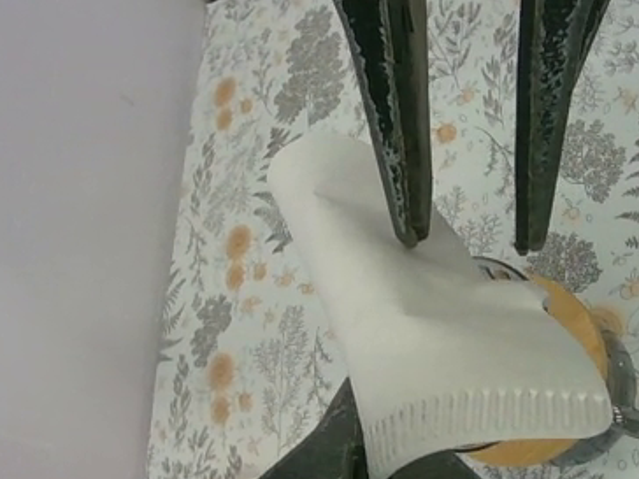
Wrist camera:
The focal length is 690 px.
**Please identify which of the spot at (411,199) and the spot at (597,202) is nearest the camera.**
The spot at (411,199).

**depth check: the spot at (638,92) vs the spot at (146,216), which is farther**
The spot at (146,216).

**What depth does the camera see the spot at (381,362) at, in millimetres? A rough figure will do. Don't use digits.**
One hundred nine millimetres.

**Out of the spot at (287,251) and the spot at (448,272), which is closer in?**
The spot at (448,272).

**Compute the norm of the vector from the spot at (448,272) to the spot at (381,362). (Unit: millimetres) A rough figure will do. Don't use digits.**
Twenty-six millimetres.

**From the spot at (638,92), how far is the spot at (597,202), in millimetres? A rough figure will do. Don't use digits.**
Ninety-two millimetres.

